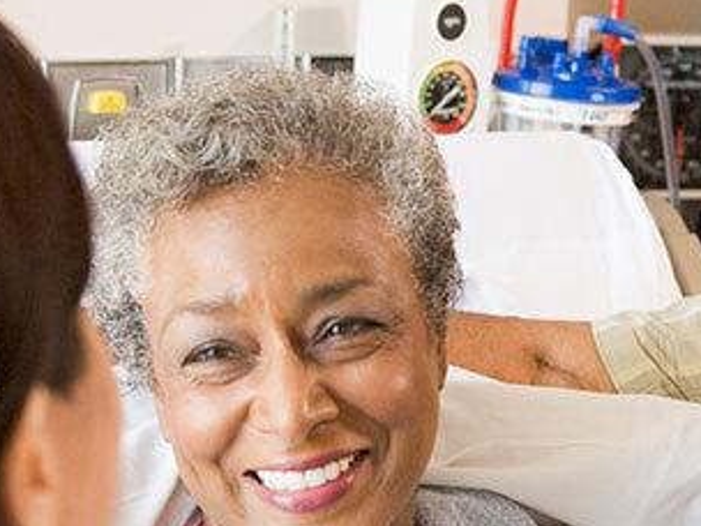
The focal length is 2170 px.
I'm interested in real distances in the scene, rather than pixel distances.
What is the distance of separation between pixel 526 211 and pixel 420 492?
63 cm

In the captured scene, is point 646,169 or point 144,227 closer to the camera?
point 144,227

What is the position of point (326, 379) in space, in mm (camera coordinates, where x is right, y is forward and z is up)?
(-16, 1501, -80)

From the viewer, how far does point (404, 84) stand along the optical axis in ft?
8.24

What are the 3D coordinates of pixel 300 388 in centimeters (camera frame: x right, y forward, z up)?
(-3, 147, -8)

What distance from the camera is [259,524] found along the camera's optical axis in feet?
4.91

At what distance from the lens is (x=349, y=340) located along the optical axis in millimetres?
1515

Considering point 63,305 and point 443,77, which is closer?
point 63,305

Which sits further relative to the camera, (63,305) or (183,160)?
(183,160)

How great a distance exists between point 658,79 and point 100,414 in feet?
6.57

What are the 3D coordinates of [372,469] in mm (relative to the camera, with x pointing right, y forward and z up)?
(15, 1516, -144)

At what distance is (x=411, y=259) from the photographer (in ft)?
5.10

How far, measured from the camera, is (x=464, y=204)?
88.7 inches

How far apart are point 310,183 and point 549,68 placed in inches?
42.1

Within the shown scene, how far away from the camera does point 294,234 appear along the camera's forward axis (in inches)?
58.6

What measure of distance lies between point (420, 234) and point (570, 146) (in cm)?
83

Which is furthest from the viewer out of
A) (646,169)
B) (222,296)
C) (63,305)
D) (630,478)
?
(646,169)

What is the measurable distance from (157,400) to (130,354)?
0.04m

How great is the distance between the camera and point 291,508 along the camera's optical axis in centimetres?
149

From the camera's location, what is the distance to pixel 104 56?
263 cm

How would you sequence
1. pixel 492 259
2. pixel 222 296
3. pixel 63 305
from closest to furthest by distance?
pixel 63 305 → pixel 222 296 → pixel 492 259

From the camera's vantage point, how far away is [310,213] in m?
1.50

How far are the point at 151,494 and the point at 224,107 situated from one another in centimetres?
30
